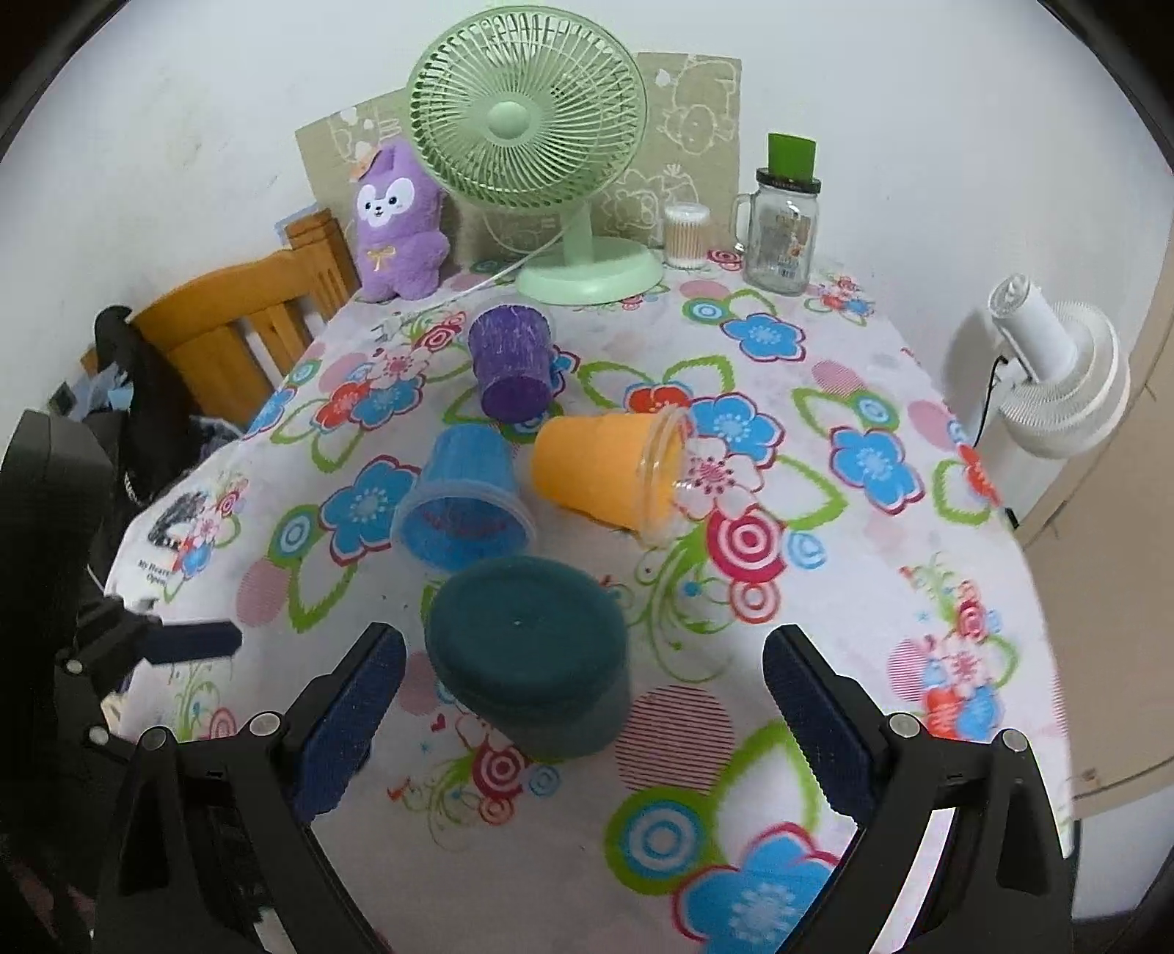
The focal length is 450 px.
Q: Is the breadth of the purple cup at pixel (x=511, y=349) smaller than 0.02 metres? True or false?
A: false
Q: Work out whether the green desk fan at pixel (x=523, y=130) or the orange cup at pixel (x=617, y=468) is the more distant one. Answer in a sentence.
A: Comparing how far the green desk fan at pixel (x=523, y=130) and the orange cup at pixel (x=617, y=468) are from the camera, the farther is the green desk fan.
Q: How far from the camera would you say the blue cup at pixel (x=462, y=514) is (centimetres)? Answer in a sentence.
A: The z-distance from the camera to the blue cup at pixel (x=462, y=514) is 28.2 centimetres.
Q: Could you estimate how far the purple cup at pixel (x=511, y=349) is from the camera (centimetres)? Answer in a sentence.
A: The purple cup at pixel (x=511, y=349) is at a depth of 31.4 centimetres.
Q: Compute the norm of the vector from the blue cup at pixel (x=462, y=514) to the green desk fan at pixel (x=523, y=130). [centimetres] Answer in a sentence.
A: The distance from the blue cup at pixel (x=462, y=514) to the green desk fan at pixel (x=523, y=130) is 31.5 centimetres.
